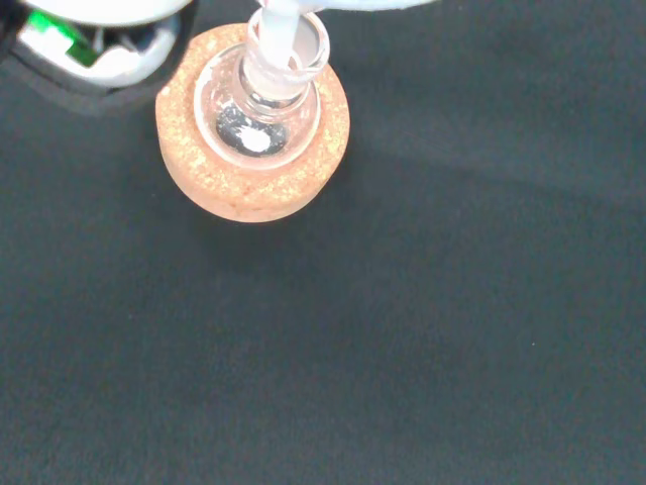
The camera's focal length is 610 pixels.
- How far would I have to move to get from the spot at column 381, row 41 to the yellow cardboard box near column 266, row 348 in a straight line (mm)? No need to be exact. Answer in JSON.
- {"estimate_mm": null}
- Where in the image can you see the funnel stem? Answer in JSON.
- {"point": [271, 22]}
